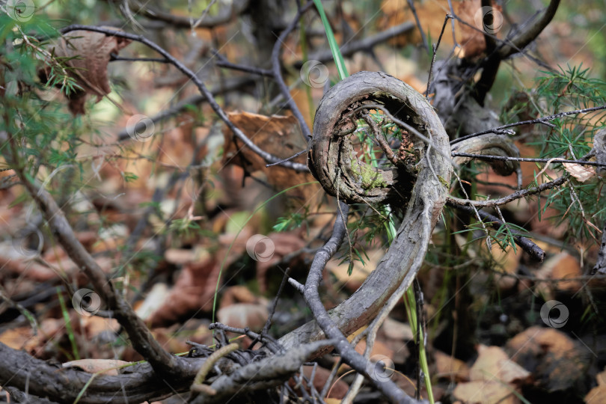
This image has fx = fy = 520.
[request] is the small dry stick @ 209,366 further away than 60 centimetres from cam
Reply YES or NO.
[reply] NO
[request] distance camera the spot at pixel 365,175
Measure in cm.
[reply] 39.2 centimetres
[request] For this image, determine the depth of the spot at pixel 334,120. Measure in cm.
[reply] 36.1 centimetres
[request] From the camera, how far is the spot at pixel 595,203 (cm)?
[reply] 44.5 centimetres
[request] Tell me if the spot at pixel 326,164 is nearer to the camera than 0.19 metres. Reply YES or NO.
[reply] NO
